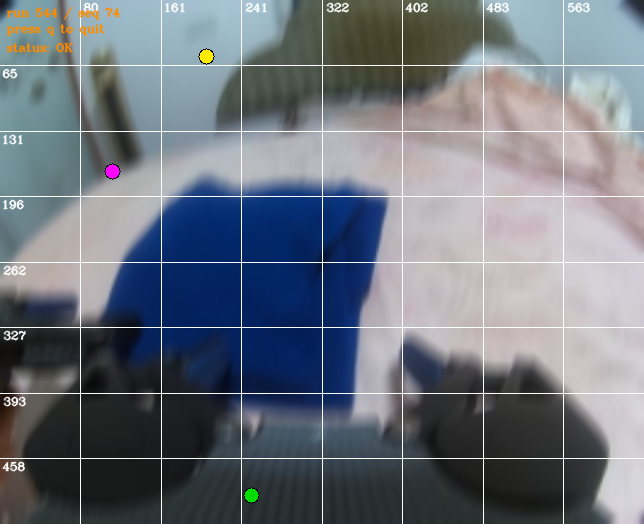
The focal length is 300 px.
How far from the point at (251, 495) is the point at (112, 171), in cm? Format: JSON {"answer_cm": 181.6}
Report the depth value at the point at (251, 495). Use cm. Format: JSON {"answer_cm": 3.8}
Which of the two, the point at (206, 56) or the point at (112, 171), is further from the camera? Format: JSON {"answer": "point at (112, 171)"}
